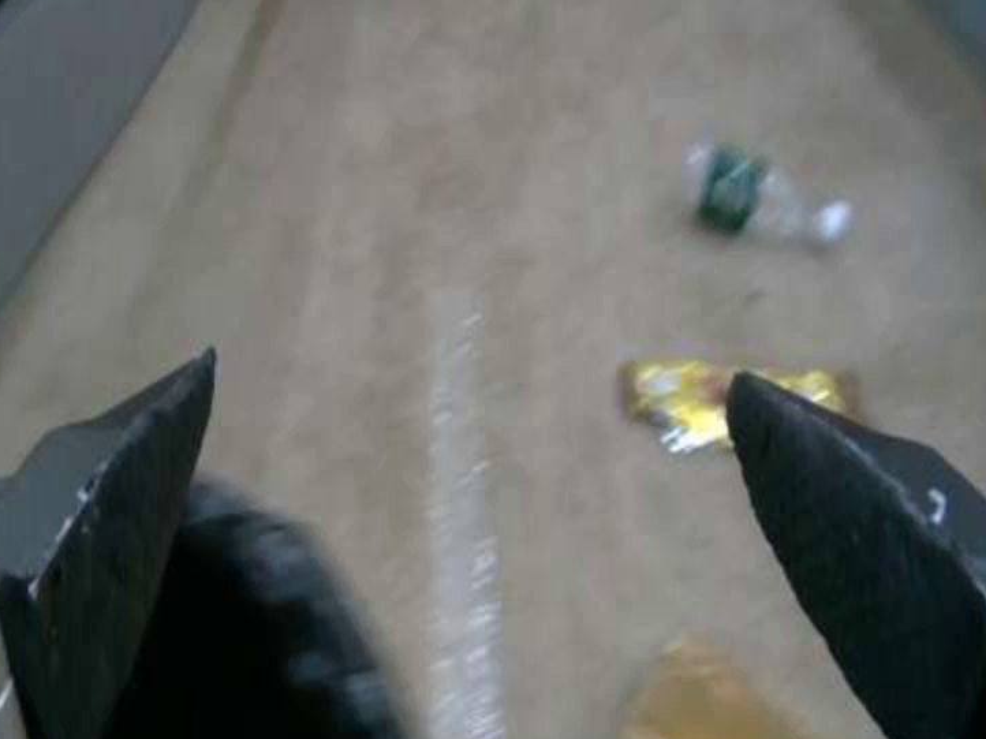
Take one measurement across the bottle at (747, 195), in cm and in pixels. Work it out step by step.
Physical size: about 19.1 cm
Opposite edges: (685, 174), (846, 230)
Apparent size = sqrt((846 - 685)^2 + (230 - 174)^2) = 170 px
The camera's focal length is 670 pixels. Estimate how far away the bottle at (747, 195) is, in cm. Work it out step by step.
Distance = focal length * physical size / apparent size = 670 * 19.1 / 170 = 75.3 cm
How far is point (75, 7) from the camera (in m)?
0.854
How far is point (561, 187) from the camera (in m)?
0.841
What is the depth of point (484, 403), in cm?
64.7
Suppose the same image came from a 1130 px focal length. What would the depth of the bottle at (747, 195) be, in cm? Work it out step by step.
Distance = focal length * physical size / apparent size = 1130 * 19.1 / 170 = 127.0 cm
